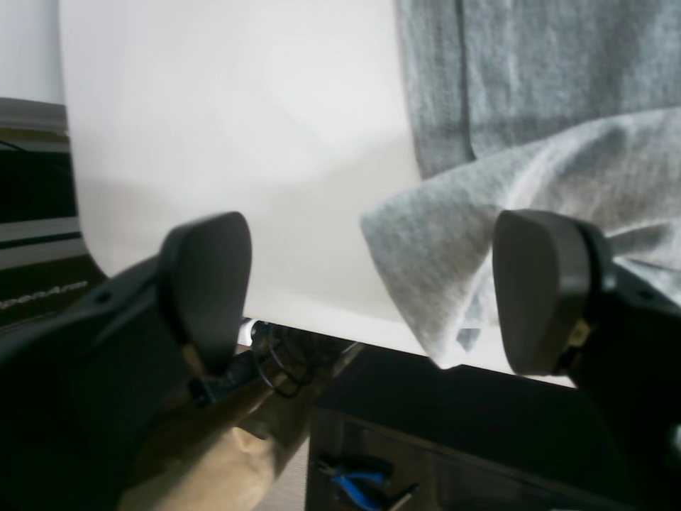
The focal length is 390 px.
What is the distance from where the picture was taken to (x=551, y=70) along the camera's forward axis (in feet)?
0.516

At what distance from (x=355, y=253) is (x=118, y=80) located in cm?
18.5

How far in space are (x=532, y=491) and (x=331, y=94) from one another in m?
0.532

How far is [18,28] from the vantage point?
36.3cm

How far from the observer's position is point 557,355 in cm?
7.6

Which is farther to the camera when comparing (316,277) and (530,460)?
(530,460)

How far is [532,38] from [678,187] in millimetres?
86

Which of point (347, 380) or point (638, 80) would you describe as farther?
point (347, 380)

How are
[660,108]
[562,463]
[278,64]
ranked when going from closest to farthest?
1. [660,108]
2. [278,64]
3. [562,463]

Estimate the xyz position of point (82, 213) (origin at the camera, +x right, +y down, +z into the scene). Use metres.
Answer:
(-0.176, -0.029, 0.285)

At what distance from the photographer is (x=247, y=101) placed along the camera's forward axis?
22.9cm

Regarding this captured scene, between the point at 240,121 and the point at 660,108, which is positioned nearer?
the point at 660,108

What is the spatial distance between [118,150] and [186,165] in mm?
51

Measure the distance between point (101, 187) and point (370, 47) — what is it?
0.201 meters

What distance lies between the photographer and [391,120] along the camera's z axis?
0.195 metres

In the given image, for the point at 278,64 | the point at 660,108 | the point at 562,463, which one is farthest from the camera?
the point at 562,463

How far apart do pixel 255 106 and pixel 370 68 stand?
72 mm

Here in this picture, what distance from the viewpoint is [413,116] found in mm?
189

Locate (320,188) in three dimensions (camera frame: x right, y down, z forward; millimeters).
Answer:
(-10, -38, 221)

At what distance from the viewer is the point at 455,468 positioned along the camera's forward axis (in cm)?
51.1

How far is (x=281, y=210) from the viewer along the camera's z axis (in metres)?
0.236

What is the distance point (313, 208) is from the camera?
225mm

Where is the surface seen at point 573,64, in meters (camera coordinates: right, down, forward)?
(0.098, -0.080, 0.152)
